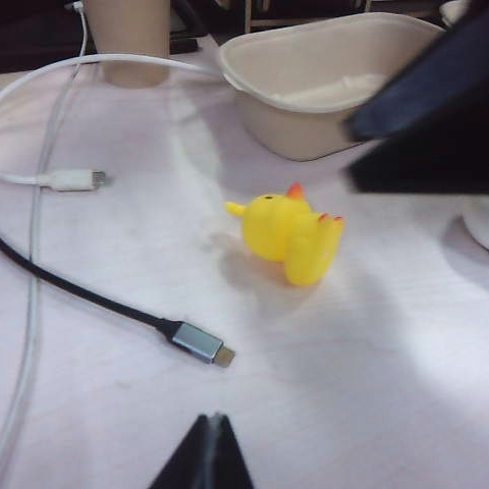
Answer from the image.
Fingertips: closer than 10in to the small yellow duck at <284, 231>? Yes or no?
Yes.
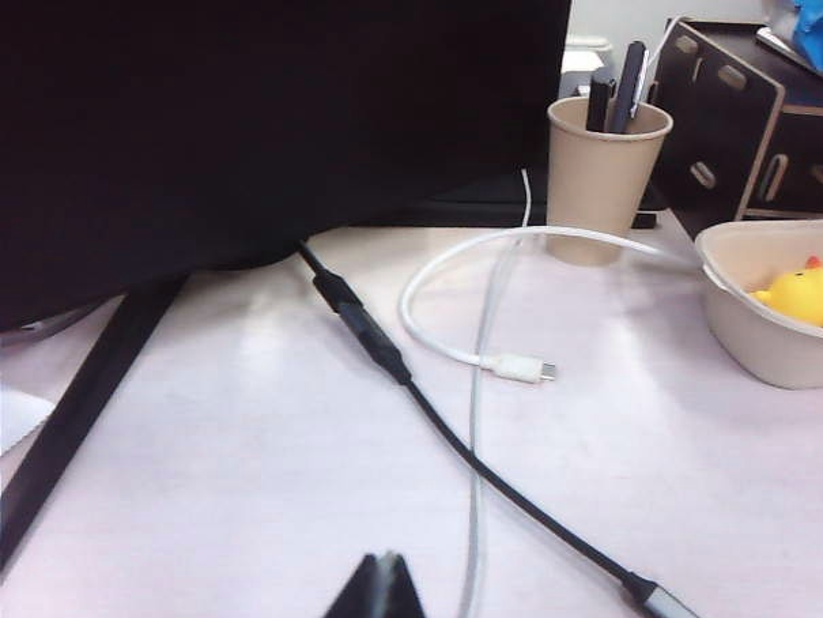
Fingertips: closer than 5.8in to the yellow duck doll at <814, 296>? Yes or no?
No.
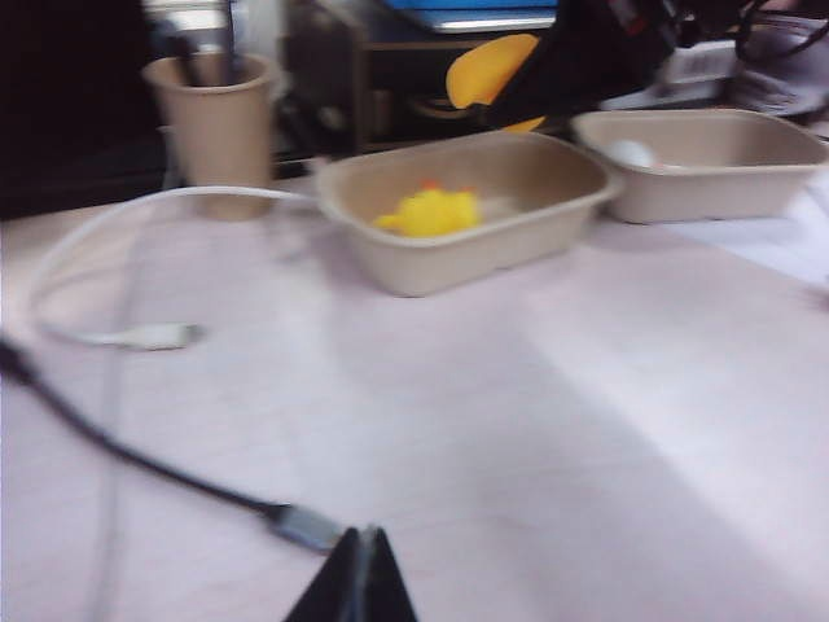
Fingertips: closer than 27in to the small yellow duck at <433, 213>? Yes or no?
Yes.
